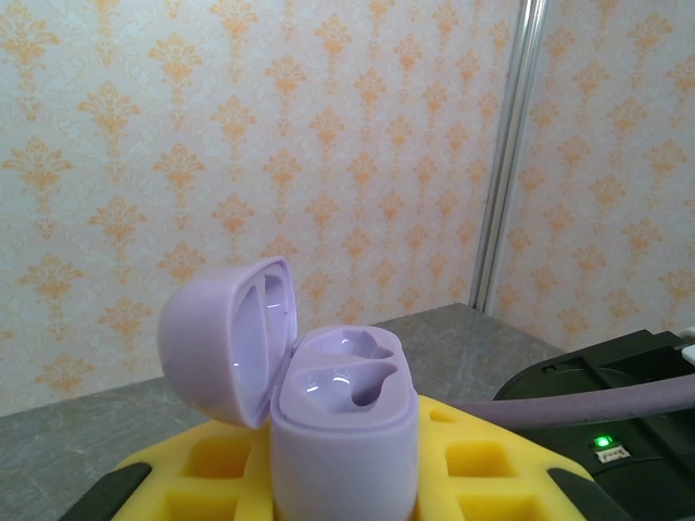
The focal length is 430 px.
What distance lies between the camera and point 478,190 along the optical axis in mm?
867

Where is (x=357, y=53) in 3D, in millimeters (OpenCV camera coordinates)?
(23, -304, 621)

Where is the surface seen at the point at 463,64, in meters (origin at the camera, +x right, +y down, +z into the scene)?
(0.212, -0.345, 0.744)

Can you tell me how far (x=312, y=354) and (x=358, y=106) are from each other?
0.63 m

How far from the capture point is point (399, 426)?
5.2cm

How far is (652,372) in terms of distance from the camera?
0.14 m

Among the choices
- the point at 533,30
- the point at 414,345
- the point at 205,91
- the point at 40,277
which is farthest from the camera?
the point at 533,30

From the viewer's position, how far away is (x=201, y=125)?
20.70 inches

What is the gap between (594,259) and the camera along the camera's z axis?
0.76 meters

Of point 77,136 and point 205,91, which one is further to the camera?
point 205,91

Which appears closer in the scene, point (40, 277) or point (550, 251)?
point (40, 277)

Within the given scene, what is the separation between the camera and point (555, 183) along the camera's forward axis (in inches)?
31.40

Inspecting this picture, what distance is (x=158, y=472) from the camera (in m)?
0.06

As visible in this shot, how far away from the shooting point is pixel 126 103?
18.63 inches

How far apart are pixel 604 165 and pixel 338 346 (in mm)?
804

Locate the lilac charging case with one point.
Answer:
(342, 435)

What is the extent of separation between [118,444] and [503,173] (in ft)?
2.58

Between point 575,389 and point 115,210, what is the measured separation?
506 mm
